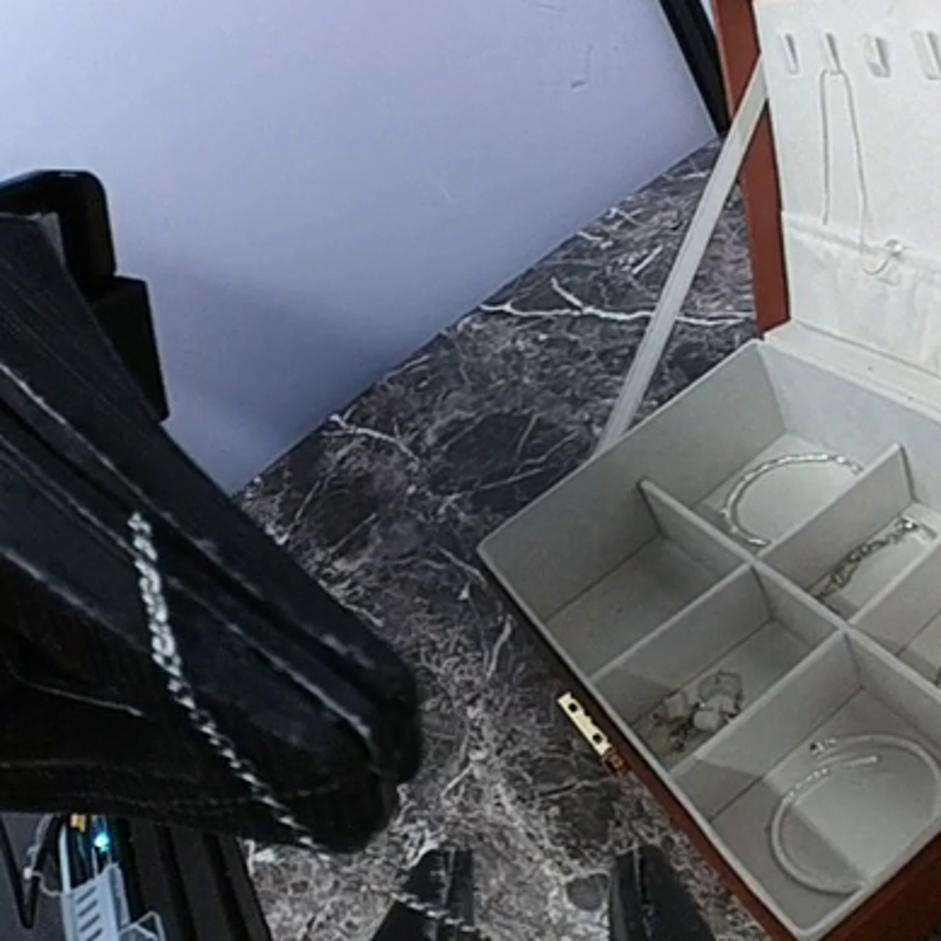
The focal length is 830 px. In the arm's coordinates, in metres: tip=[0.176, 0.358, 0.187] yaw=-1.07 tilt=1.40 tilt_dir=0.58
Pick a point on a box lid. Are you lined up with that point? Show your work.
Box lid: at (908, 223)
Spot straight below the gripper: (541, 882)
Error right in the image ≈ 0.130 m
Error up in the image ≈ 0.246 m
Image right, in the arm's axes = (cos(yaw), sin(yaw)) = (cos(-1.07), sin(-1.07)) = (0.480, -0.877)
Image up, in the arm's axes = (-sin(yaw), cos(yaw)) = (0.877, 0.480)
Move = error right × image right + error up × image up = 0.130 × (0.480, -0.877) + 0.246 × (0.877, 0.480) = (0.278, 0.004) m
Target = tip + move = (0.176, 0.358) + (0.278, 0.004) = (0.454, 0.362) m
Distance to move = √(0.278² + 0.004²) = 0.278 m
Lined up (within 0.02 m)? 0.278 ≥ 0.02, so no
